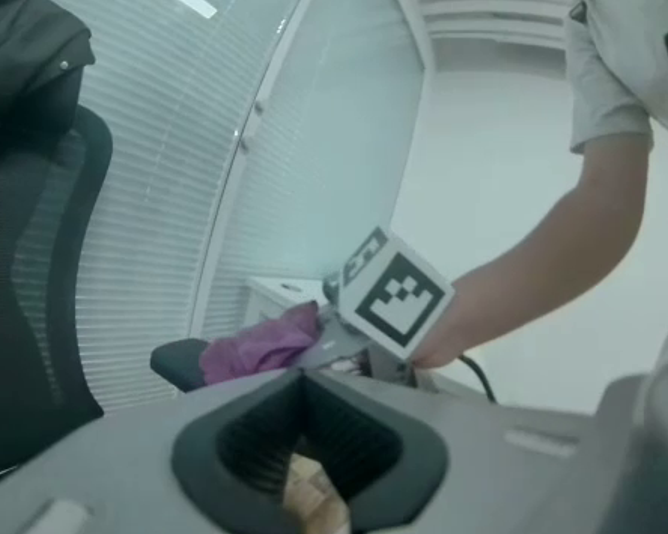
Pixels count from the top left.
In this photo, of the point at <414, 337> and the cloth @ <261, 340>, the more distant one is the cloth @ <261, 340>.
